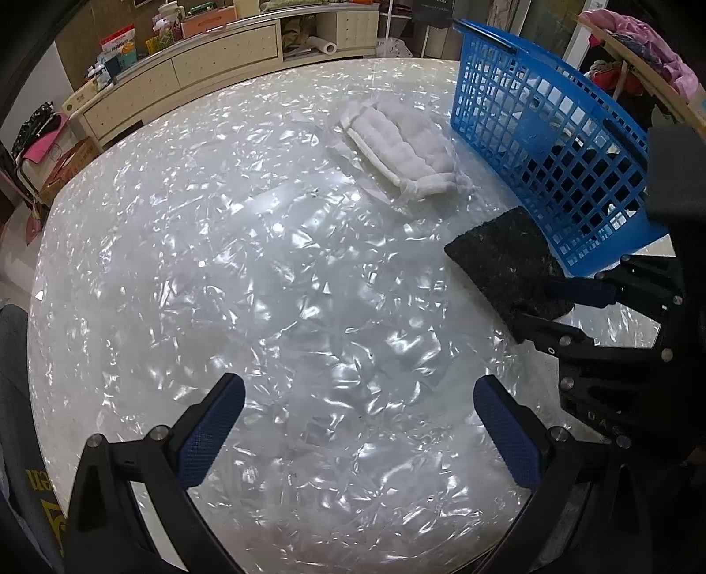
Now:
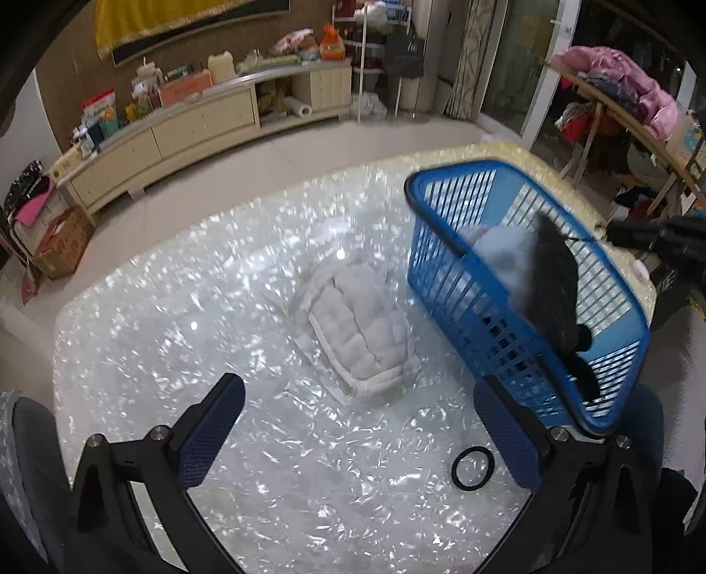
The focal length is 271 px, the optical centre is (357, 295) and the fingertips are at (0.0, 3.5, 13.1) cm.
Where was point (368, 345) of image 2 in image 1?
[416, 151]
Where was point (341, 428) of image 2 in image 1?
[382, 233]
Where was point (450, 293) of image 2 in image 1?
[500, 111]
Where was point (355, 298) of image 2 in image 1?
[399, 115]
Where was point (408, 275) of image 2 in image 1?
[451, 122]
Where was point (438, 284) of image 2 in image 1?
[485, 113]
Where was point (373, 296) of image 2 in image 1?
[418, 116]
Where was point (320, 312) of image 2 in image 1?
[361, 125]
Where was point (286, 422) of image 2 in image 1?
[310, 226]
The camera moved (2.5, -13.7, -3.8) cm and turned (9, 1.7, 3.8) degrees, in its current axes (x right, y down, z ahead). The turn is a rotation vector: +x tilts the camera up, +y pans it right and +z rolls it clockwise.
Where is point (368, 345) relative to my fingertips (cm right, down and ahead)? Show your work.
In image 1: (416, 151)
Lens distortion: too large to triangulate
Estimated depth ~ 25.2 cm
Right of the camera = (x - centre x) * depth / focal length = (368 - 357) * 25.2 / 271 = 1.0 cm
Down from the camera = (y - centre y) * depth / focal length = (345 - 295) * 25.2 / 271 = 4.6 cm
Offset = (right, down, depth) - fingertips = (1.0, 4.6, 25.2) - (0.0, 3.5, 13.1) = (1.0, 1.1, 12.1) cm
Between the fingers? no
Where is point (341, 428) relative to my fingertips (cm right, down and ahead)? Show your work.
In image 1: (382, 233)
Lens distortion: too large to triangulate
Estimated depth ~ 22.9 cm
Right of the camera ~ -1.4 cm
Down from the camera ~ 12.3 cm
Offset = (right, down, depth) - fingertips = (-1.4, 12.3, 22.9) - (0.0, 3.5, 13.1) = (-1.4, 8.8, 9.8) cm
Between the fingers? no
